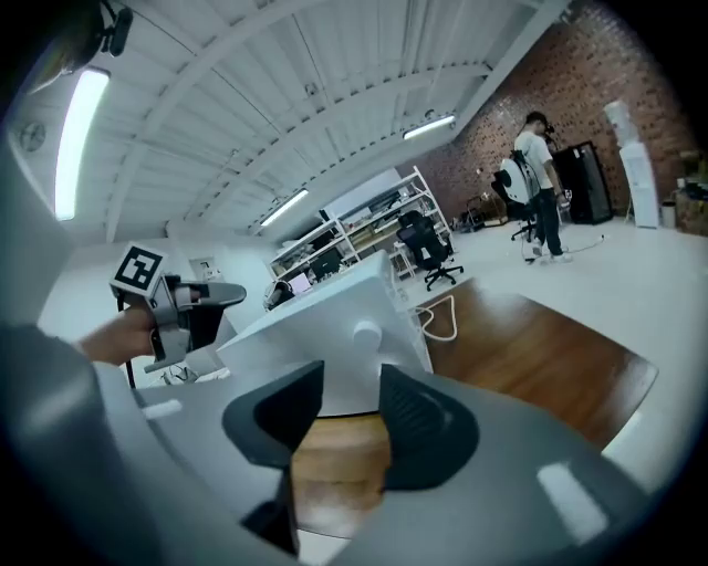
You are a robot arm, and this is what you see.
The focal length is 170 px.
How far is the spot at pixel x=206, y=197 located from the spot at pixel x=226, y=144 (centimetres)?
105.0 centimetres
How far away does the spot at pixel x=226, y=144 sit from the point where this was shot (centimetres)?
159.2 centimetres
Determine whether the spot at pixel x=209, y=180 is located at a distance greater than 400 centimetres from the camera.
Nope
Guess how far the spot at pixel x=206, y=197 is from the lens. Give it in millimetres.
2138 millimetres
